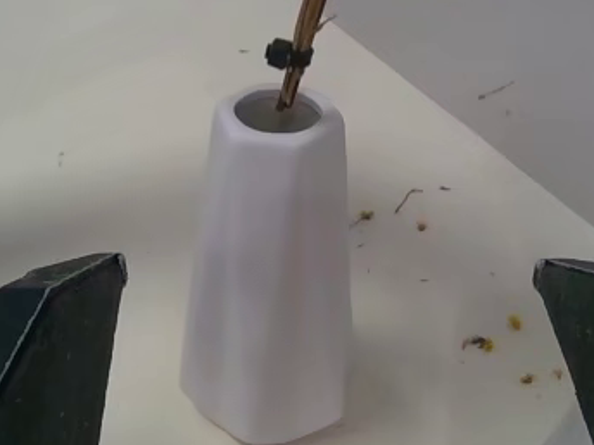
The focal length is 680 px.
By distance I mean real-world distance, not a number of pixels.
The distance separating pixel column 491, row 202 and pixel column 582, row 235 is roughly 5.6 centimeters.
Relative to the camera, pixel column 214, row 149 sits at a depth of 22.8 centimeters.
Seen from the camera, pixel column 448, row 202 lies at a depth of 42.4 centimeters.
